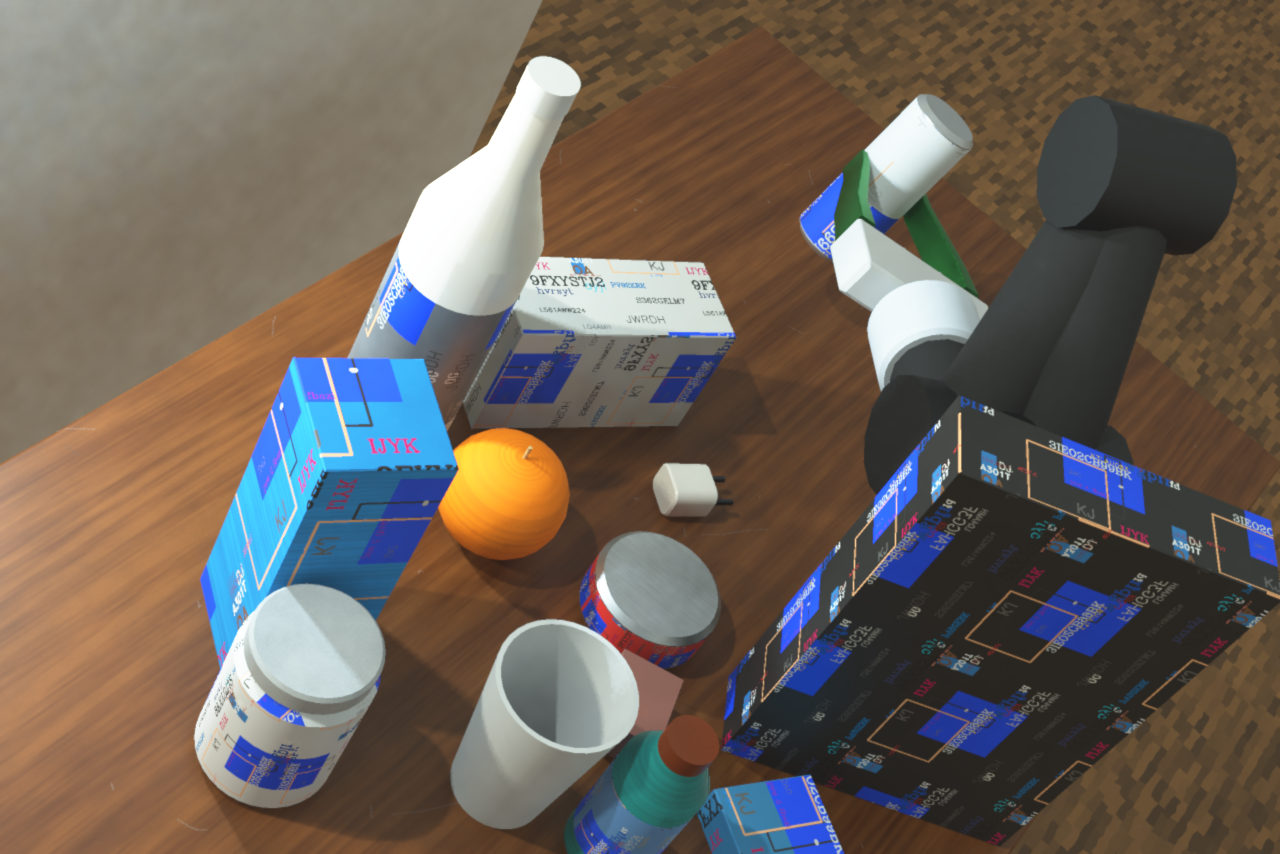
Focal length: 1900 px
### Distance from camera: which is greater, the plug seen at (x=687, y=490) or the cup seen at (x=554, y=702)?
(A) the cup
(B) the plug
(B)

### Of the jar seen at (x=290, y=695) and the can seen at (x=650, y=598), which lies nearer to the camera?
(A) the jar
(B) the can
(A)

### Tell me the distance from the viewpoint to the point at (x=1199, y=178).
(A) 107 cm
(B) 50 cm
(A)

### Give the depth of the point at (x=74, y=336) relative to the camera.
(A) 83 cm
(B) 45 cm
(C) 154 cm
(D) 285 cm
(C)

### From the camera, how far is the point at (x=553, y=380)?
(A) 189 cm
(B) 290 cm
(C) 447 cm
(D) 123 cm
(D)

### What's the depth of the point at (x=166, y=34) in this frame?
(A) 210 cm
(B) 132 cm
(B)

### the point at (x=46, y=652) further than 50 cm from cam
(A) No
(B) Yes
(B)

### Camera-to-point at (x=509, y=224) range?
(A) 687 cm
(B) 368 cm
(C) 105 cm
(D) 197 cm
(C)

